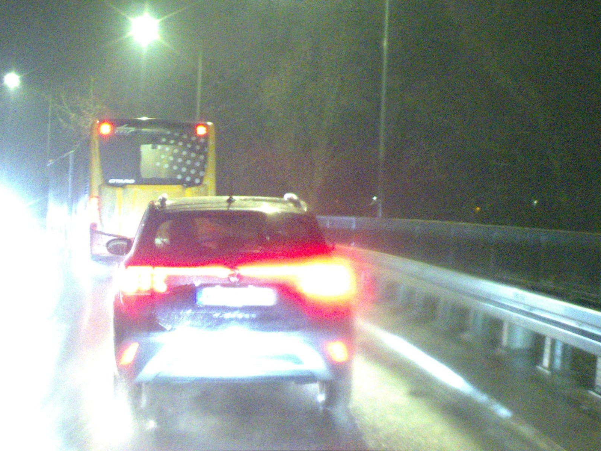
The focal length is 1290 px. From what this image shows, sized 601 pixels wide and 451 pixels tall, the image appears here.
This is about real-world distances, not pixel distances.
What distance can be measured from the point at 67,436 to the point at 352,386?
184 centimetres

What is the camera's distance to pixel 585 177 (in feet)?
113

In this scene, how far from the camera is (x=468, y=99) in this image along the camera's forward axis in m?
37.8

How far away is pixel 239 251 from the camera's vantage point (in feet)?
26.9

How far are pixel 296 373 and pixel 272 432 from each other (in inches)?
15.7

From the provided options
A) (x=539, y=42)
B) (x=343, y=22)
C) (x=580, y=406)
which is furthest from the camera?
(x=343, y=22)

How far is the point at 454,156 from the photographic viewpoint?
3144 cm

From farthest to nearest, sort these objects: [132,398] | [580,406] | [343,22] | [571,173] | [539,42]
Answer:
[343,22] > [571,173] > [539,42] > [580,406] > [132,398]

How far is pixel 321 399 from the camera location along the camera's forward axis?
27.2 feet

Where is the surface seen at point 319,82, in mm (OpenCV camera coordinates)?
(589, -4303, 39112)

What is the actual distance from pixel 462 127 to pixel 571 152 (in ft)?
10.7

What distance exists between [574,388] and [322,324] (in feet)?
8.49

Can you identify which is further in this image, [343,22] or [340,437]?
[343,22]

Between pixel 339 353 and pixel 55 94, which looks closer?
pixel 339 353

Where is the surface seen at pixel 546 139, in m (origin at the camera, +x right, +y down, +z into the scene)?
(6.31, -2.19, 33.03)

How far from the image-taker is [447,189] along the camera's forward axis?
30.6 metres

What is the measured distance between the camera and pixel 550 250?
2006 centimetres

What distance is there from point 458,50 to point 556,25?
992 cm

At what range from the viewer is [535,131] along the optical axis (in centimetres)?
3527

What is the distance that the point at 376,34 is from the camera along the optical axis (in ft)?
129

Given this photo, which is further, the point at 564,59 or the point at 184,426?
the point at 564,59

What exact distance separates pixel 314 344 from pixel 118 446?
4.58 feet

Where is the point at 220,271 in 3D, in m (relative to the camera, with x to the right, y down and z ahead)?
(-0.51, 0.29, 8.24)
